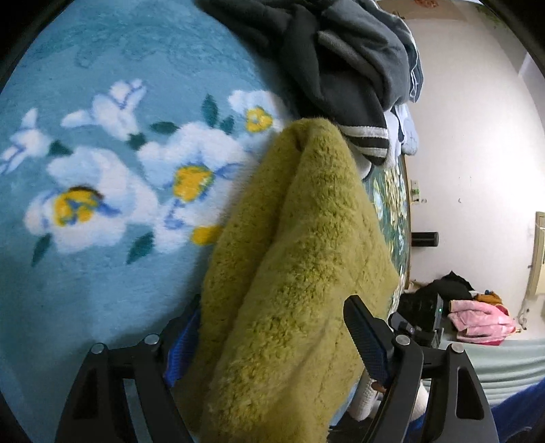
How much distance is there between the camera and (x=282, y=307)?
0.080 m

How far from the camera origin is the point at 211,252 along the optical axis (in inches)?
4.19

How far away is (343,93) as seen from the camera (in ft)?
0.429

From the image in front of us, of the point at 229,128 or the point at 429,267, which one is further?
the point at 429,267

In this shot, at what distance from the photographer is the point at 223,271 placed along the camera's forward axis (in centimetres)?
10.2

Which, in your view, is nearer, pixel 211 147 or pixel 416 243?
pixel 211 147

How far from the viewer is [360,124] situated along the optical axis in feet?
0.452

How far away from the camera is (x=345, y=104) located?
133mm

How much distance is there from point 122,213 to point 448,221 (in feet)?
6.759

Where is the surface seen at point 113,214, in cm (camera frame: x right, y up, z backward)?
(-6.8, 0.9, -6.9)

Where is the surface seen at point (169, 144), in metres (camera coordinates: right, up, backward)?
(-0.051, 0.045, -0.086)

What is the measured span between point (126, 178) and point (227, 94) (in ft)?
0.265

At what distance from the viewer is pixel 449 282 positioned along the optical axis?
1.175 m

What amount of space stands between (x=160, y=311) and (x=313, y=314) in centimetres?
7.1

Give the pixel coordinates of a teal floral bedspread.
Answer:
[103, 68]

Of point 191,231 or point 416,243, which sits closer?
point 191,231

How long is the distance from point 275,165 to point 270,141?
2.9 centimetres

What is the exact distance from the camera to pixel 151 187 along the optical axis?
0.082 m
